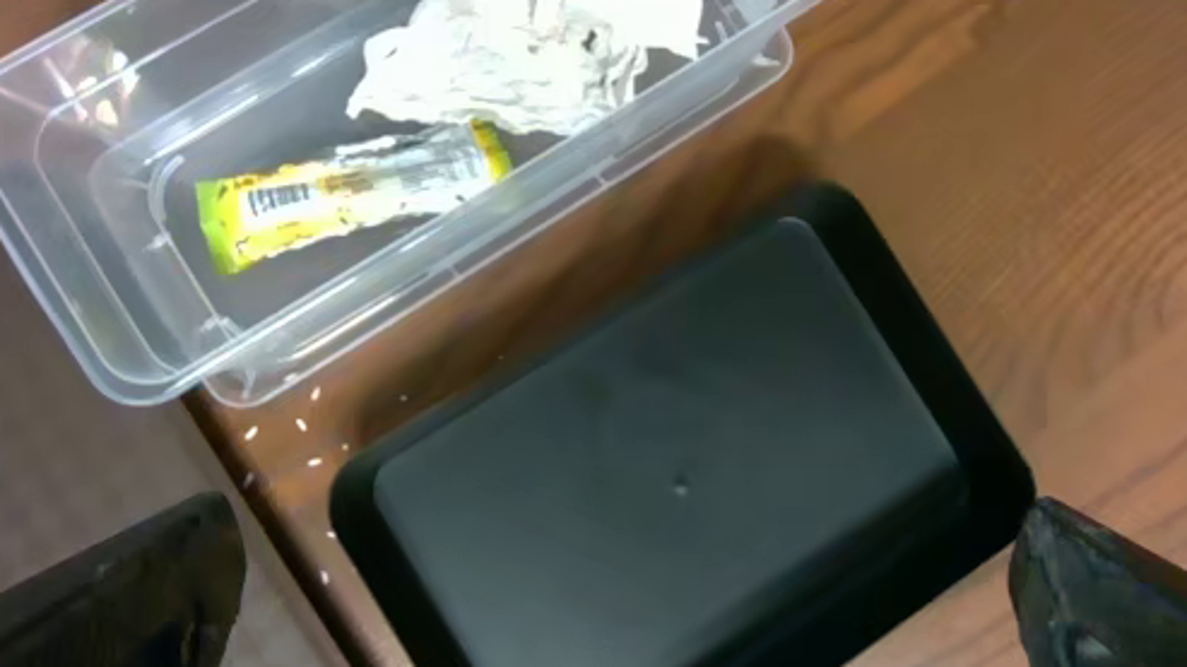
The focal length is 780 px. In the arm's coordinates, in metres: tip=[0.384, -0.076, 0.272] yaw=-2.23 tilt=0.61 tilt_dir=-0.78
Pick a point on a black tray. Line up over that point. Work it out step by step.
Black tray: pixel (658, 523)
Spot straight below the gripper: (570, 456)
Offset right in the image ≈ 0.042 m
Offset up in the image ≈ -0.032 m
Image right, in the arm's axes = (cos(yaw), sin(yaw)) = (cos(-2.23), sin(-2.23)) = (-0.612, -0.790)
Image up, in the arm's axes = (-sin(yaw), cos(yaw)) = (0.790, -0.612)
Move = offset right × image right + offset up × image up = 0.042 × (-0.612, -0.790) + (-0.032) × (0.790, -0.612) = (-0.051, -0.014) m
Goal = tip + move = (0.384, -0.076) + (-0.051, -0.014) = (0.333, -0.090) m
Distance to move = √((-0.051)² + (-0.014)²) = 0.053 m
Lined up before the move (within 0.02 m)? 0.053 ≥ 0.02, so no
